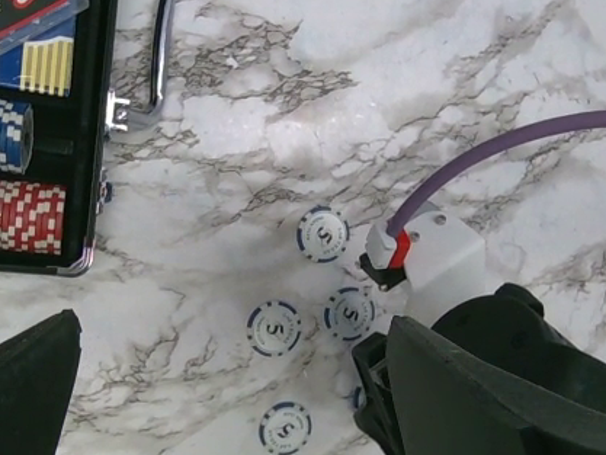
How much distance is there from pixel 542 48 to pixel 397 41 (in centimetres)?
13.2

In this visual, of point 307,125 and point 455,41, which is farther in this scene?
point 455,41

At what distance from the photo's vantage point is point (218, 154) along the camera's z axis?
1.253 ft

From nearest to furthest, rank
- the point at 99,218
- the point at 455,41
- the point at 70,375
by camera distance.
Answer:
the point at 70,375 < the point at 99,218 < the point at 455,41

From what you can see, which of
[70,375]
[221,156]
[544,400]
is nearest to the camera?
[544,400]

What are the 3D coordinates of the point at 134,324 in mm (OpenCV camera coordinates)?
(-112, 65, 367)

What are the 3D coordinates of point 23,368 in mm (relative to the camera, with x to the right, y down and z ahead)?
(-56, 28, 109)

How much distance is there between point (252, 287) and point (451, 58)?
0.749ft

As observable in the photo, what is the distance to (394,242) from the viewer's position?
279mm

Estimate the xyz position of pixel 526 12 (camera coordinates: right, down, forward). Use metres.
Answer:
(0.174, -0.168, 0.468)

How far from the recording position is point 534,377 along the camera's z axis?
0.636 feet

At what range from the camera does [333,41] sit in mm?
408

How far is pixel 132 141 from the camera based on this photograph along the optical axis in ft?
1.183

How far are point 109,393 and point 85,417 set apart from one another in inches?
0.89

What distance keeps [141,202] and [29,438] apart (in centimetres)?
26.5

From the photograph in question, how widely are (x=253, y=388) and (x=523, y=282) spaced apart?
0.243m

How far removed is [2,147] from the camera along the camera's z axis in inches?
11.44

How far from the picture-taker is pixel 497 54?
460 millimetres

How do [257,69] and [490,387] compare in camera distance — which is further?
[257,69]

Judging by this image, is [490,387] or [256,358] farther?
[256,358]

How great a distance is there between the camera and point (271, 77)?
0.393 meters

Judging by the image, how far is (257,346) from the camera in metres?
0.399

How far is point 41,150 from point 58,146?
0.033 feet
